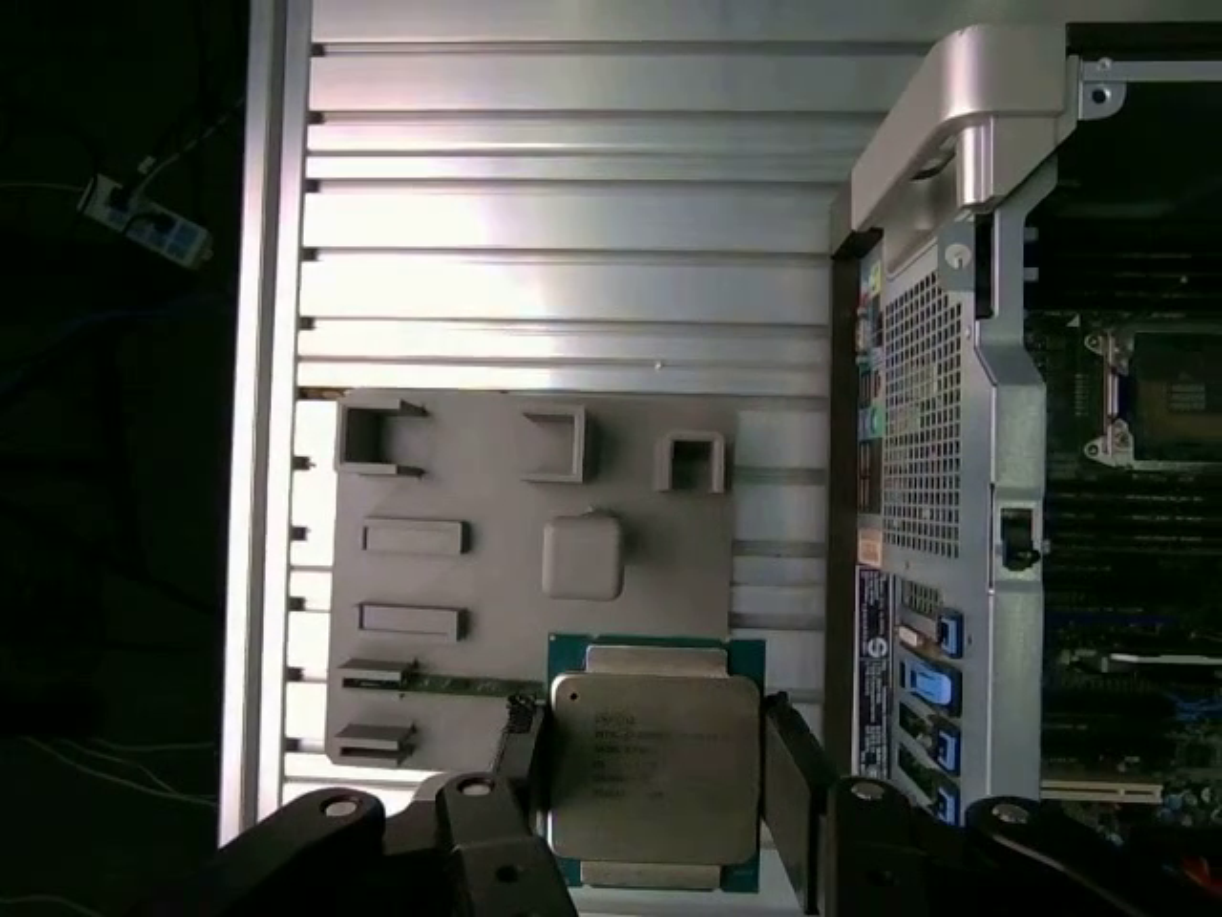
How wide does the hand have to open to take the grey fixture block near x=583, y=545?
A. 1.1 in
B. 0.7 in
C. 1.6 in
A. 1.1 in
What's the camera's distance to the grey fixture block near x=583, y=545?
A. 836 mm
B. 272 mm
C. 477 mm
B. 272 mm
